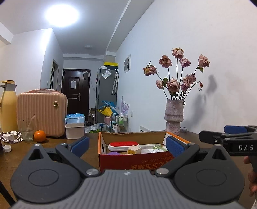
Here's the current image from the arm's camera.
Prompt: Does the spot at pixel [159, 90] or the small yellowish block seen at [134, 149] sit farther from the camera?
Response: spot at pixel [159, 90]

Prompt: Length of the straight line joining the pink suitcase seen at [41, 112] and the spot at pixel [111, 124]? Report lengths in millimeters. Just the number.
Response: 2058

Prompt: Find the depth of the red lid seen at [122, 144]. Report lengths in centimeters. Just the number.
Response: 48.3

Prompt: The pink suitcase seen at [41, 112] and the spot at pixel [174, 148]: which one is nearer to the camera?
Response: spot at pixel [174, 148]

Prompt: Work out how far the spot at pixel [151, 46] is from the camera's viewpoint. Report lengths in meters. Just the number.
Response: 1.521

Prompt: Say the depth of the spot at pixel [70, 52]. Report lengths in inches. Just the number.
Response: 156.3

